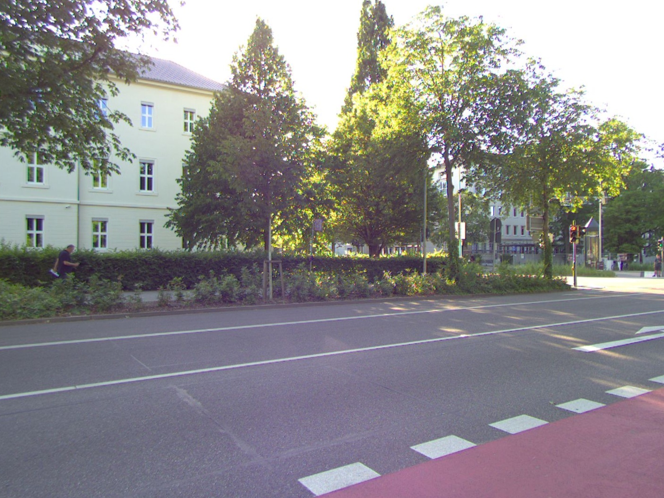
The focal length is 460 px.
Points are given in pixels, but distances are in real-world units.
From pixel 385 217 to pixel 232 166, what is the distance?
13515mm

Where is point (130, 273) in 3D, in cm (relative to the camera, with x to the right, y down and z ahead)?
(-775, 92, 1730)

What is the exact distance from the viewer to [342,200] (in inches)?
1114

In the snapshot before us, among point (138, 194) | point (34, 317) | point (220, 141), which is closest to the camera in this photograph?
point (34, 317)

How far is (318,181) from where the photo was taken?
23.1 m

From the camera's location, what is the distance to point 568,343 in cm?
774

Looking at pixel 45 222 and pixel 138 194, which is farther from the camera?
pixel 138 194

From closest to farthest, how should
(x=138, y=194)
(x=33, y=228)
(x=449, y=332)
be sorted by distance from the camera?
(x=449, y=332) → (x=33, y=228) → (x=138, y=194)

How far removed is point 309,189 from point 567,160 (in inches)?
450

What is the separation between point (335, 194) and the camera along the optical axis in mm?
23325

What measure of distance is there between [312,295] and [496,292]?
8045 millimetres

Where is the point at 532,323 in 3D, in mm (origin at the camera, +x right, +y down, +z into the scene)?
(4018, 1447, 9678)

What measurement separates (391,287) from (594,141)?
10335 mm

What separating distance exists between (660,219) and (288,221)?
5236cm

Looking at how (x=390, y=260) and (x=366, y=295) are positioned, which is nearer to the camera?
(x=366, y=295)

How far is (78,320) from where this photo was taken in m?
10.1

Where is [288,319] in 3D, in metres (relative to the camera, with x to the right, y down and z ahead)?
(-0.98, 1.51, 10.39)

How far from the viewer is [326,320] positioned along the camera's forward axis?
404 inches

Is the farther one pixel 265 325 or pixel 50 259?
pixel 50 259

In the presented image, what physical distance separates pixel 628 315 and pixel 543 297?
4.79m

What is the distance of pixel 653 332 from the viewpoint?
895 cm

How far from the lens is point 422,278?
17979mm

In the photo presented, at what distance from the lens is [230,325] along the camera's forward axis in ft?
30.2
